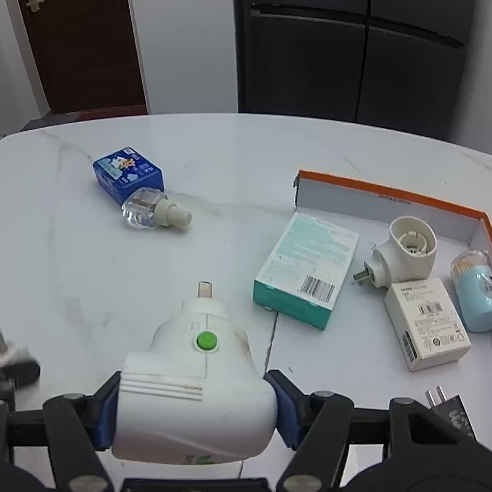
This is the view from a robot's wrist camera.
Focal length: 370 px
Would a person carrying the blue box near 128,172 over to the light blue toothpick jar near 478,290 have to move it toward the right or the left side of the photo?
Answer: right
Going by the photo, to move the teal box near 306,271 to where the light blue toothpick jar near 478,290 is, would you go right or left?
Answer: right
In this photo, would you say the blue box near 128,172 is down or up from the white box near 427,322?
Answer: up
